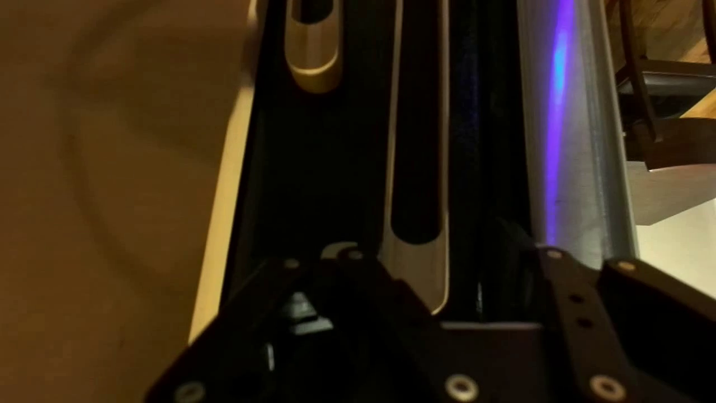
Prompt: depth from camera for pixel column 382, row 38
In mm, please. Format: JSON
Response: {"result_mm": 209}

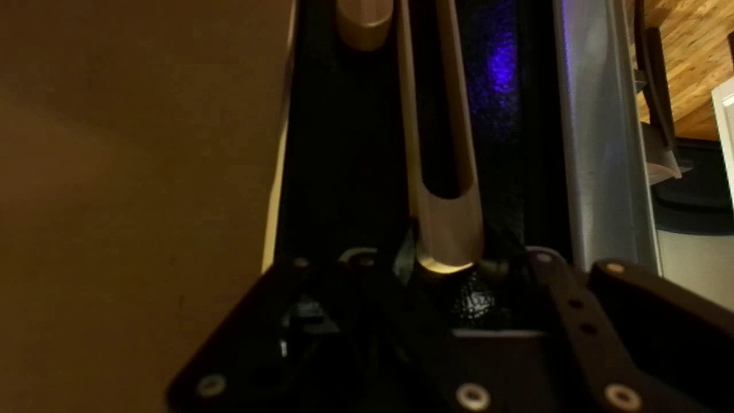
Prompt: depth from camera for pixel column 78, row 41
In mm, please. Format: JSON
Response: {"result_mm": 161}

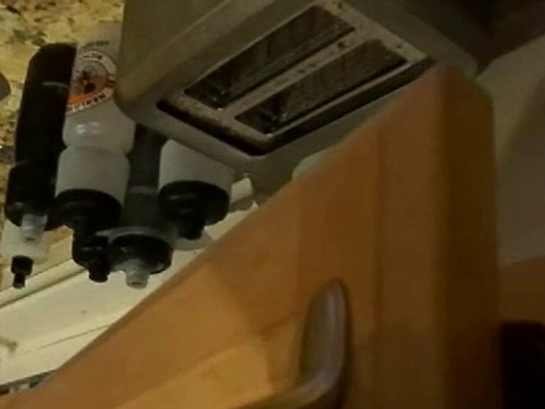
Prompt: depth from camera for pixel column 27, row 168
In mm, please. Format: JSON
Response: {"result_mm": 944}

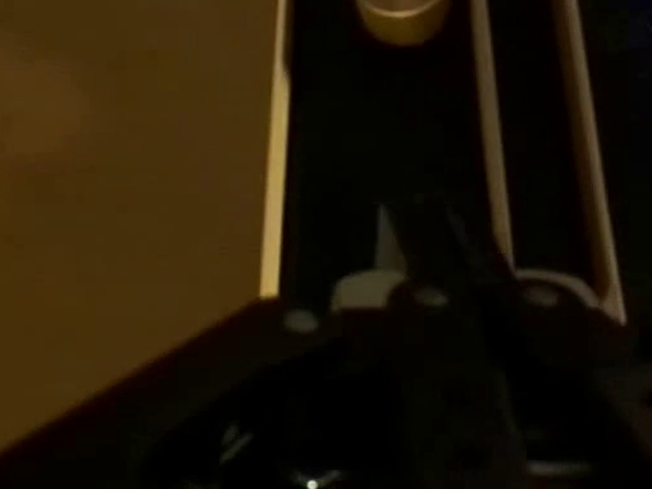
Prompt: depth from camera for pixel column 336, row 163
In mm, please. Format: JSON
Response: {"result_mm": 242}

